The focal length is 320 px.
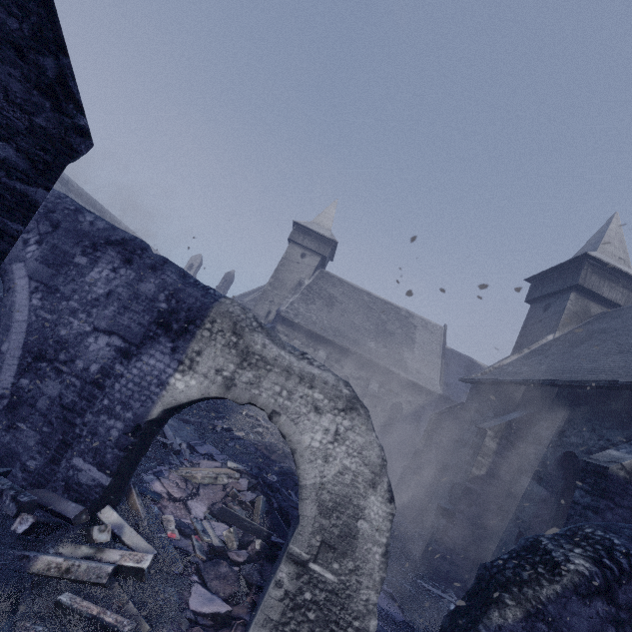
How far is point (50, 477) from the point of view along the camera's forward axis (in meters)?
5.03

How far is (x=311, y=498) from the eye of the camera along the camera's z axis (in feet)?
15.4

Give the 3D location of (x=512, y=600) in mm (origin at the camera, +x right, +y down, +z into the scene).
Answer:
(2141, 3099, 3479)

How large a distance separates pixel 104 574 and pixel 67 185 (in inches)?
1148

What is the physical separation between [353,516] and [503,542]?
25.5ft

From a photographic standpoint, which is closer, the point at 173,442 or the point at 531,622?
the point at 531,622

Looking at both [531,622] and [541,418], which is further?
[541,418]

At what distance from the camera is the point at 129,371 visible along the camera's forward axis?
535 centimetres

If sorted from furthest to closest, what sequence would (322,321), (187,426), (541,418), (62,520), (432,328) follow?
(432,328) → (322,321) → (187,426) → (541,418) → (62,520)

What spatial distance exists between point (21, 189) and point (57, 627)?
4.50 meters

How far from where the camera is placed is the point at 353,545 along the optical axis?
4539 mm

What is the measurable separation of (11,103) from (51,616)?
5410 millimetres

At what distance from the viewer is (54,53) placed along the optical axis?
123 inches

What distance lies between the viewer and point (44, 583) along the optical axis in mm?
3920

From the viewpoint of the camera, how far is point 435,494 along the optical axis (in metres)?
14.0

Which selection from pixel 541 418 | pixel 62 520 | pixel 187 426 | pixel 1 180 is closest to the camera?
pixel 1 180

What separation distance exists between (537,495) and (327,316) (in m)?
17.8

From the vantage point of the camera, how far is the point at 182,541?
5978 mm

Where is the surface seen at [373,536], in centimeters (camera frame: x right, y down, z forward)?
(83, 315, 456)

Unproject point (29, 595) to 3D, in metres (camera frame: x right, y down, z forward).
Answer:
(-3.36, 3.28, 3.76)

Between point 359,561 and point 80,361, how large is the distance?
17.8ft

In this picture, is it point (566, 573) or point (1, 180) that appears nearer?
point (1, 180)

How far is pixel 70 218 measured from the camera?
606 cm
